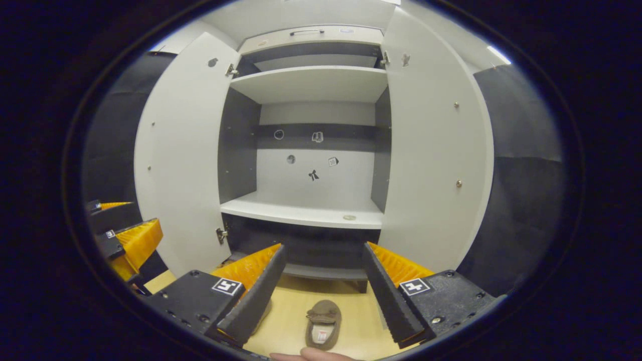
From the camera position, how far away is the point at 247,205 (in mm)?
445

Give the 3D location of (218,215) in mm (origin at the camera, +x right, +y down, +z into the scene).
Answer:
(-309, 106, 402)

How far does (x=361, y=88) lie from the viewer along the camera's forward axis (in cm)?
47.4

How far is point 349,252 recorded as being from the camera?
1.712ft

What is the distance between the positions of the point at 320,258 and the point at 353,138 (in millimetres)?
529

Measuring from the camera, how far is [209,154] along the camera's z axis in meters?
0.36

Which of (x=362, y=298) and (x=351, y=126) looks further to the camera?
(x=351, y=126)

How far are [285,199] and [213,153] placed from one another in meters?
0.38

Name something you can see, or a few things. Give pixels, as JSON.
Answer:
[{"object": "brown shoe", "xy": [323, 323]}]

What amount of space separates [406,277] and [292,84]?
0.63 metres

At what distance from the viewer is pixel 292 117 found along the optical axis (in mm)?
635

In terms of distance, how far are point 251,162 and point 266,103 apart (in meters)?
0.32

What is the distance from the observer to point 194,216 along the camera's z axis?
300 millimetres

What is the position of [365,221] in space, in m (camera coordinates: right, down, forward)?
(0.110, 0.107, 0.386)

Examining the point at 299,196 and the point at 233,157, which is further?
the point at 299,196

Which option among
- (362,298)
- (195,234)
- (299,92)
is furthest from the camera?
(299,92)

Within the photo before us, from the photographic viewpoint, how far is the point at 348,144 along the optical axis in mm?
632

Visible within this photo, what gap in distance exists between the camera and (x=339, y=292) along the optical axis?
0.43 metres
